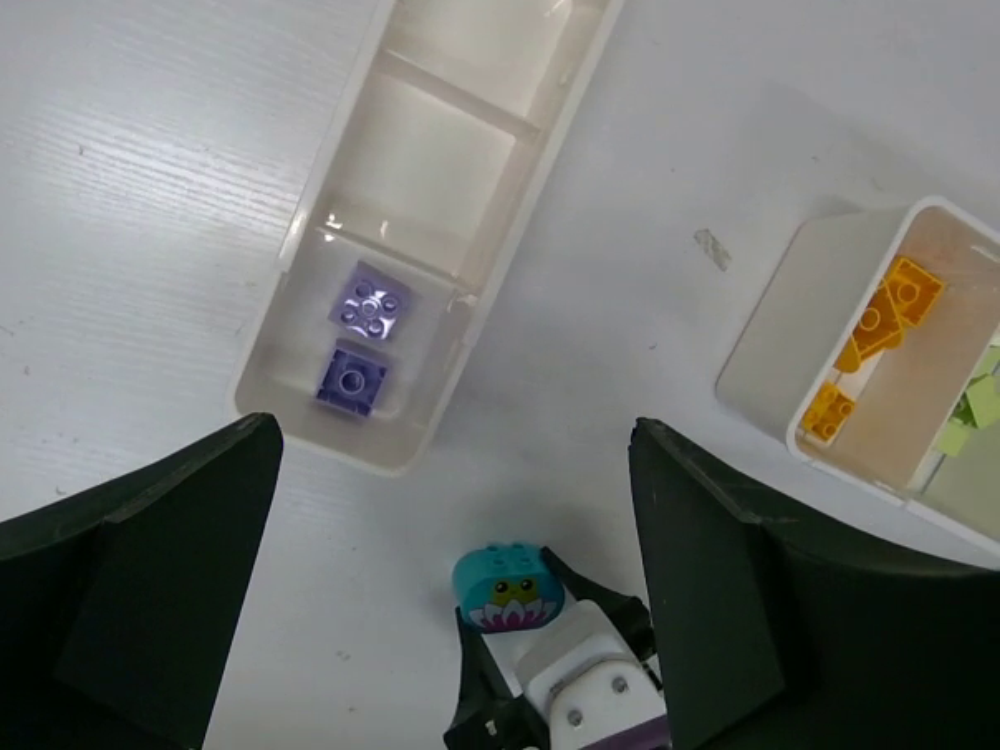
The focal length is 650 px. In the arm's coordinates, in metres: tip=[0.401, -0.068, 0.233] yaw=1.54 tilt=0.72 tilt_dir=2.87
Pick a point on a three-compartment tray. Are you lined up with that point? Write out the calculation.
Three-compartment tray: pixel (482, 47)
Spot straight below the gripper: (383, 321)
Offset right in the image ≈ 0.054 m
Offset up in the image ≈ 0.141 m
Image right, in the arm's axes = (cos(yaw), sin(yaw)) = (cos(1.54), sin(1.54)) = (0.031, 1.000)
Image up, in the arm's axes = (-sin(yaw), cos(yaw)) = (-1.000, 0.031)
Move = offset right × image right + offset up × image up = 0.054 × (0.031, 1.000) + 0.141 × (-1.000, 0.031) = (-0.139, 0.058) m
Goal = tip + move = (0.401, -0.068) + (-0.139, 0.058) = (0.262, -0.010) m
Length of the move = √((-0.139)² + 0.058²) = 0.151 m
Lined up (within 0.02 m)? 0.151 ≥ 0.02, so no
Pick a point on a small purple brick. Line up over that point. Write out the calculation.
Small purple brick: pixel (373, 303)
Spot straight below the gripper: (383, 321)
Offset right in the image ≈ -0.005 m
Offset up in the image ≈ 0.010 m
Image right, in the arm's axes = (cos(yaw), sin(yaw)) = (cos(1.54), sin(1.54)) = (0.031, 1.000)
Image up, in the arm's axes = (-sin(yaw), cos(yaw)) = (-1.000, 0.031)
Move = offset right × image right + offset up × image up = -0.005 × (0.031, 1.000) + 0.010 × (-1.000, 0.031) = (-0.010, -0.005) m
Goal = tip + move = (0.401, -0.068) + (-0.010, -0.005) = (0.391, -0.073) m
Length of the move = √((-0.010)² + (-0.005)²) = 0.011 m
Lined up already (within 0.02 m)? 0.011 < 0.02, so yes
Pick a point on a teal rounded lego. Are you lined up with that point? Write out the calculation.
Teal rounded lego: pixel (505, 588)
Spot straight below the gripper: (383, 321)
Offset right in the image ≈ 0.067 m
Offset up in the image ≈ -0.154 m
Image right, in the arm's axes = (cos(yaw), sin(yaw)) = (cos(1.54), sin(1.54)) = (0.031, 1.000)
Image up, in the arm's axes = (-sin(yaw), cos(yaw)) = (-1.000, 0.031)
Move = offset right × image right + offset up × image up = 0.067 × (0.031, 1.000) + (-0.154) × (-1.000, 0.031) = (0.156, 0.062) m
Goal = tip + move = (0.401, -0.068) + (0.156, 0.062) = (0.557, -0.006) m
Length of the move = √(0.156² + 0.062²) = 0.168 m
Lined up (within 0.02 m)? 0.168 ≥ 0.02, so no
